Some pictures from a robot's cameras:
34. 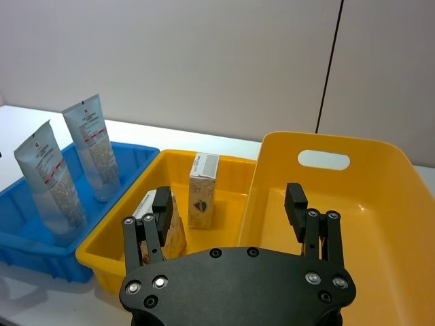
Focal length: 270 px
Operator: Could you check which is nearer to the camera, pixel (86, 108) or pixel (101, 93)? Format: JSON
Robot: {"value": "pixel (86, 108)"}
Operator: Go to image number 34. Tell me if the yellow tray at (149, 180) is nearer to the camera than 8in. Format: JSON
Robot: {"value": false}
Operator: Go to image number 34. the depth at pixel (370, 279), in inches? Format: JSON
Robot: {"value_in": 13.6}
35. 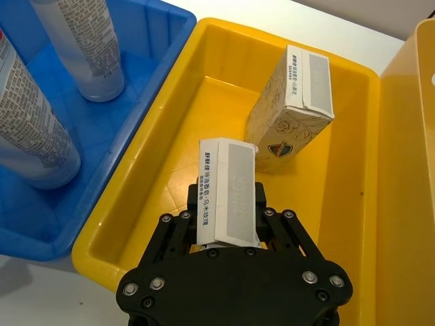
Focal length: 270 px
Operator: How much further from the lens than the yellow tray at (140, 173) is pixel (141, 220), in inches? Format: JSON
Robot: {"value_in": 1.3}
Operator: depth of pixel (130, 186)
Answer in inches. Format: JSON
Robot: {"value_in": 7.1}
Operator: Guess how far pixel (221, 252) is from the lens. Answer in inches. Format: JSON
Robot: {"value_in": 4.7}
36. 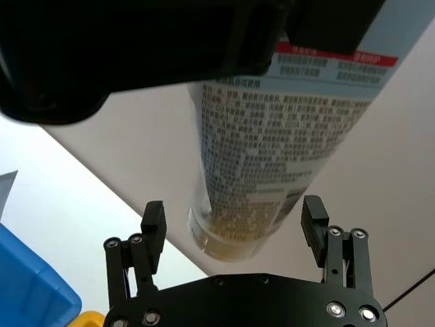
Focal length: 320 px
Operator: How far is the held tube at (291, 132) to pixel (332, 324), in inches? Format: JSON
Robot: {"value_in": 2.5}
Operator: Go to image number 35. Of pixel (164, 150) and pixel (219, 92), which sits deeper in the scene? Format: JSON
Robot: {"value": "pixel (219, 92)"}
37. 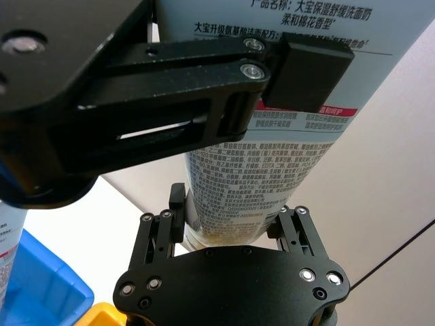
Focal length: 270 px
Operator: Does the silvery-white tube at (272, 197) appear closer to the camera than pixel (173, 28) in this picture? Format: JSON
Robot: {"value": false}
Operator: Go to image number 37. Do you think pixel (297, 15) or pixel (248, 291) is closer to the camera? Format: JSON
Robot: {"value": "pixel (297, 15)"}
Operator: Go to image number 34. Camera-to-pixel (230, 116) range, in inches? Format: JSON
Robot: {"value_in": 24.7}
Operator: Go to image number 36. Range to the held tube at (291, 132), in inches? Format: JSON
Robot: {"value_in": 3.8}
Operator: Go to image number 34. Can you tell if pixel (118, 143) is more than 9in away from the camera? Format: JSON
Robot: {"value": true}
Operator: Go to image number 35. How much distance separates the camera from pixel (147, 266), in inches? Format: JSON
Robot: {"value_in": 4.5}
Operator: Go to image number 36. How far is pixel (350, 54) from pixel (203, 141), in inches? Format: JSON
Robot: {"value_in": 1.9}
